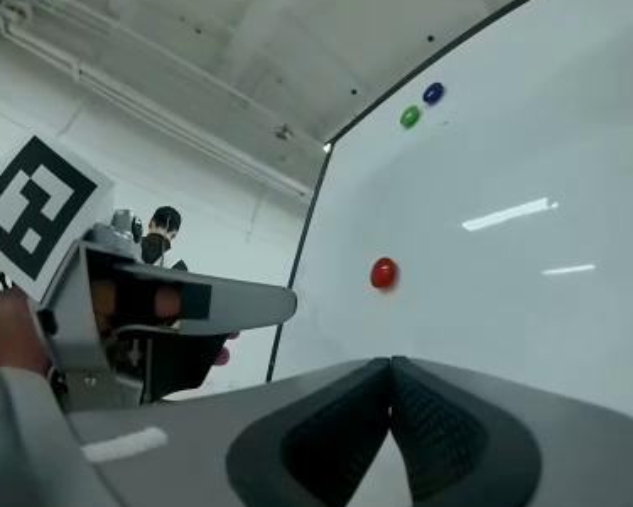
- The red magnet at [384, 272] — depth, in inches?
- Close to 9.1 in.
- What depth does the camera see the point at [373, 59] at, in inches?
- Roughly 80.7 in.
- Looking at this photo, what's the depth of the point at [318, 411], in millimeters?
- 71 mm, roughly.
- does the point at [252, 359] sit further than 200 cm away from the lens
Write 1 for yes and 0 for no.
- 1
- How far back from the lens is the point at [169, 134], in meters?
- The point at [169, 134] sits about 2.482 m away.
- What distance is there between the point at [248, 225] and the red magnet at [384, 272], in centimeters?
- About 290.0 cm.
